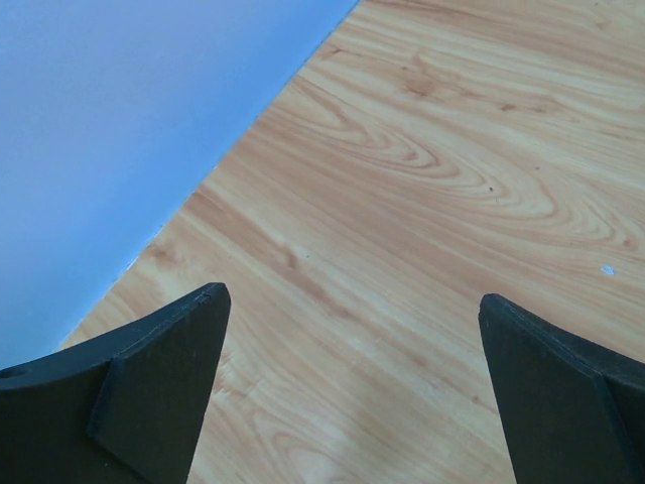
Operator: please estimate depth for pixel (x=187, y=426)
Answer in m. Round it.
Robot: about 0.12 m
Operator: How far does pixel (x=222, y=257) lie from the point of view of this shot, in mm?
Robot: about 326 mm
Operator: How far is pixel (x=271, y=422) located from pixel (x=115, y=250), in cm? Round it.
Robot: about 20 cm
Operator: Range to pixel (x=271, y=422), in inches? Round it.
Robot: about 10 in
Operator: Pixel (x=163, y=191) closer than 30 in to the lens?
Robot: yes
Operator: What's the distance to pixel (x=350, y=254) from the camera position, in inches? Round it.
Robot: about 12 in
